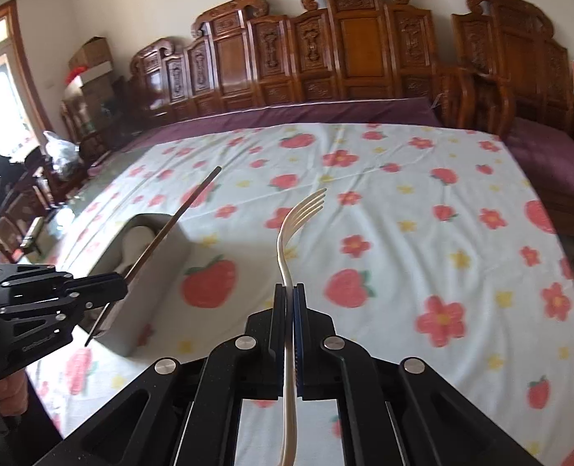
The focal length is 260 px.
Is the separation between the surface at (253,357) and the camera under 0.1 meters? Yes
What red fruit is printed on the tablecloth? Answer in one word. Strawberry
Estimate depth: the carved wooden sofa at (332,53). 0.983 meters
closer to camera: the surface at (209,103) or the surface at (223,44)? The surface at (223,44)
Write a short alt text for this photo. A black gripper holds a wooden fork upright over a table with a fruit-and-flower cloth, with carved wooden seating behind it.
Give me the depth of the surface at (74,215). 0.608 meters
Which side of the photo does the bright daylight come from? It comes from the left, where a bright window is partly visible.
